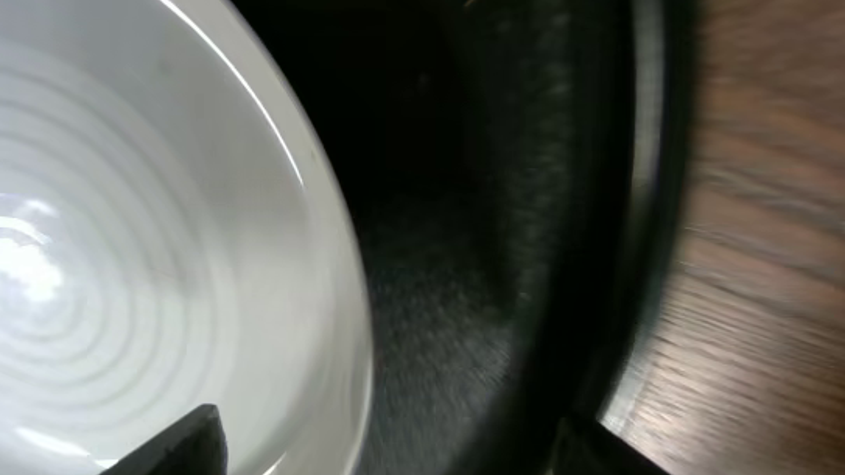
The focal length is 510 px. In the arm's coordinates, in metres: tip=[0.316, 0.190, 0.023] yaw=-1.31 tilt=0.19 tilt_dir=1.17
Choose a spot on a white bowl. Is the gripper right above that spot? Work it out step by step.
White bowl: at (125, 270)
Going straight down, the gripper lands at: (399, 353)
Error right in the image ≈ -0.070 m
Error up in the image ≈ 0.018 m
Image right, in the arm's axes = (cos(yaw), sin(yaw)) = (cos(-1.31), sin(-1.31)) = (0.258, -0.966)
Image up, in the arm's axes = (-sin(yaw), cos(yaw)) = (0.966, 0.258)
Move = error right · image right + error up · image up = -0.070 · (0.258, -0.966) + 0.018 · (0.966, 0.258) = (-0.001, 0.072) m
Goal = tip + move = (0.316, 0.190) + (-0.001, 0.072) = (0.315, 0.262) m
Length of the move = √((-0.001)² + 0.072²) = 0.072 m
Lined up (within 0.02 m)? 0.072 ≥ 0.02, so no
